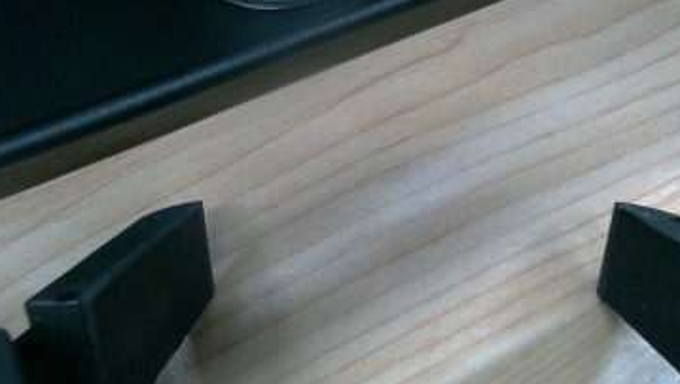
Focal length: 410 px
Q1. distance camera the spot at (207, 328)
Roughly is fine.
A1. Somewhere near 0.08 m.

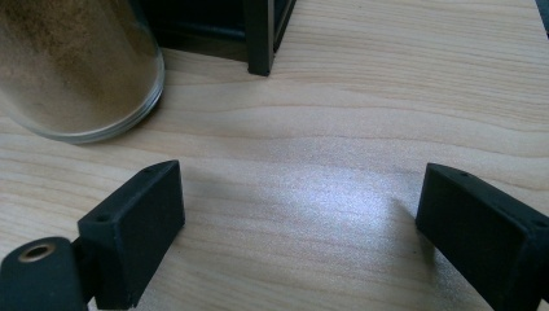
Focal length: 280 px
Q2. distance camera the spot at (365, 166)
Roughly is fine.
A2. Somewhere near 0.06 m.

